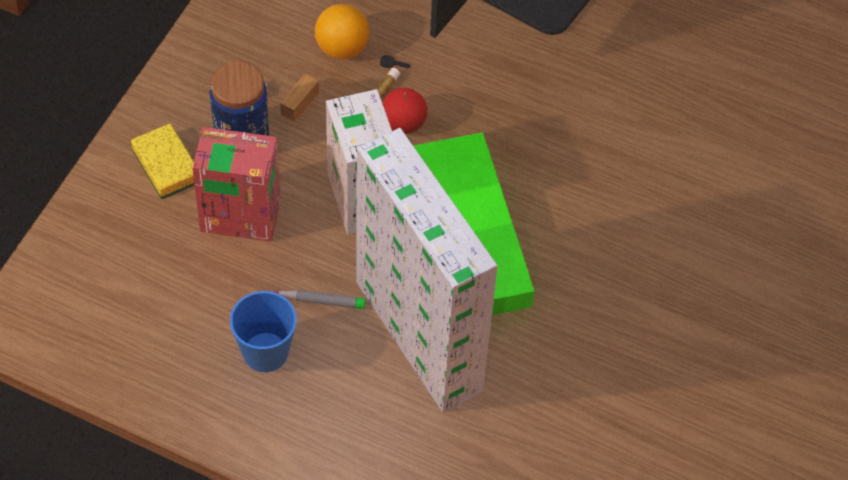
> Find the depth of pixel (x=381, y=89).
approximately 2.69 m
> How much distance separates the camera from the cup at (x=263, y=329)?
approximately 2.49 m
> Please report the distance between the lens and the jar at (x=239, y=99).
approximately 2.53 m
